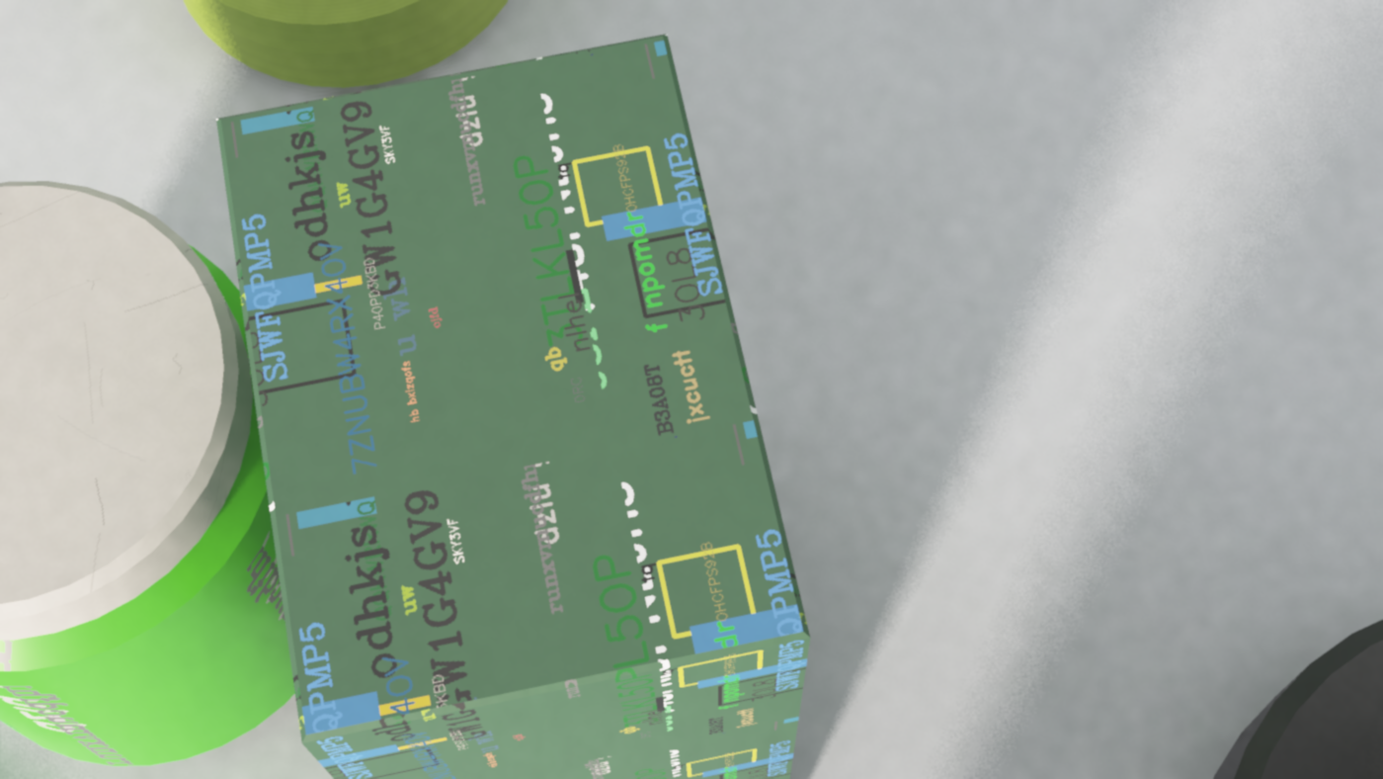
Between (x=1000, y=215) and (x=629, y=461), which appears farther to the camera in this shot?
(x=1000, y=215)

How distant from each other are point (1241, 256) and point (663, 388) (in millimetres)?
220

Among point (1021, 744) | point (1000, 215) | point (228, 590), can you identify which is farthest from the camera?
point (1000, 215)

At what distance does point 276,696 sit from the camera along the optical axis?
409 mm

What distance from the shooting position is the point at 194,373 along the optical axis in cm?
33.8

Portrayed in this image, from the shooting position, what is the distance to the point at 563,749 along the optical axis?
0.980 feet

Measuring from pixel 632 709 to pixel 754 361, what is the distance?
17.4cm

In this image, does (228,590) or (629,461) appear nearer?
(629,461)

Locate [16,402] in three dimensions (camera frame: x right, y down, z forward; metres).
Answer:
(-0.112, 0.002, 0.337)

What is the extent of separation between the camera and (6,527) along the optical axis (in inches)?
12.93

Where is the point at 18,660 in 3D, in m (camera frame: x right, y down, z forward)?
(-0.112, 0.045, 0.339)

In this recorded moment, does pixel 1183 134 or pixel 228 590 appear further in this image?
pixel 1183 134

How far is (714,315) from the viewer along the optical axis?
0.285m

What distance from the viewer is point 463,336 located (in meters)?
0.285

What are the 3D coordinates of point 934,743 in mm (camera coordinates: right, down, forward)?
(50, 73, 417)

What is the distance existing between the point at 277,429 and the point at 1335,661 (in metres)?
0.215

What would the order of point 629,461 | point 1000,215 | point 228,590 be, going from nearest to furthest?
point 629,461, point 228,590, point 1000,215

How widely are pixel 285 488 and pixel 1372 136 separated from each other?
29.4cm

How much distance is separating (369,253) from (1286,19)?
0.902ft

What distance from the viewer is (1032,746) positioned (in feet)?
1.367

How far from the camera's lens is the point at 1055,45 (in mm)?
479

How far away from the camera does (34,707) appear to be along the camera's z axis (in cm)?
36.4

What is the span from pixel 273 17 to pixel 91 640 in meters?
0.165
